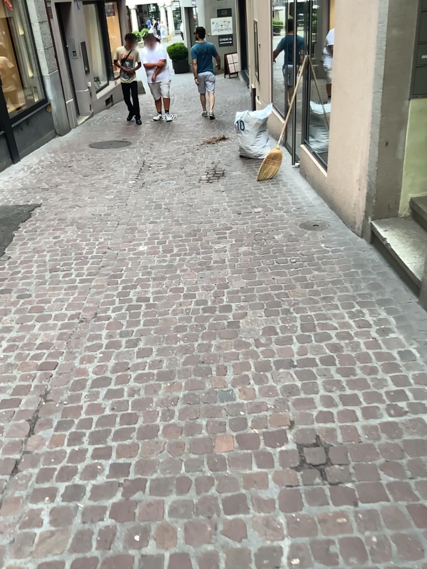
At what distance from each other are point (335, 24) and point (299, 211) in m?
1.61

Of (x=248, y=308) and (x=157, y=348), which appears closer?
(x=157, y=348)

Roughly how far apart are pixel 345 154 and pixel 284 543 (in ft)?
10.9

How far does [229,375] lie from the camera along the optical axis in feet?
8.59

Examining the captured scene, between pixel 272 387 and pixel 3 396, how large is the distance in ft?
4.48

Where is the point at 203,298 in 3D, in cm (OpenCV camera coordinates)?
(-7, 9, 341)

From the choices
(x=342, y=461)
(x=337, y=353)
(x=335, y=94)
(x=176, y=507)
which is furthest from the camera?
(x=335, y=94)

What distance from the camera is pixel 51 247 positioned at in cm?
446

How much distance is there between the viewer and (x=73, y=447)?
2.23 meters

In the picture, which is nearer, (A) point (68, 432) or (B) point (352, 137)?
(A) point (68, 432)

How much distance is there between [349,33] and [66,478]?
360 centimetres

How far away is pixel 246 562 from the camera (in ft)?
5.56

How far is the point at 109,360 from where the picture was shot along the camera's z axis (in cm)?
283

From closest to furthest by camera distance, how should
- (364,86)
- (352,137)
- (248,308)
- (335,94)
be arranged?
(248,308), (364,86), (352,137), (335,94)

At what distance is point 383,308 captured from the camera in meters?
3.08

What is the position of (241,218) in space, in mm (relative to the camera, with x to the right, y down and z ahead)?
(263, -615, 4791)

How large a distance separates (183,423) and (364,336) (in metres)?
1.14

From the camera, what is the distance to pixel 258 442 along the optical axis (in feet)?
7.10

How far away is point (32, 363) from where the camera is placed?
286 centimetres

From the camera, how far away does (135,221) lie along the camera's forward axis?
4934 mm

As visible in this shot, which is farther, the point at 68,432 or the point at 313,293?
the point at 313,293

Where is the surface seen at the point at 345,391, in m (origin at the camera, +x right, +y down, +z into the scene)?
(0.62, 0.51, 2.41)

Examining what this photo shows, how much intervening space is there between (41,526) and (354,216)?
127 inches
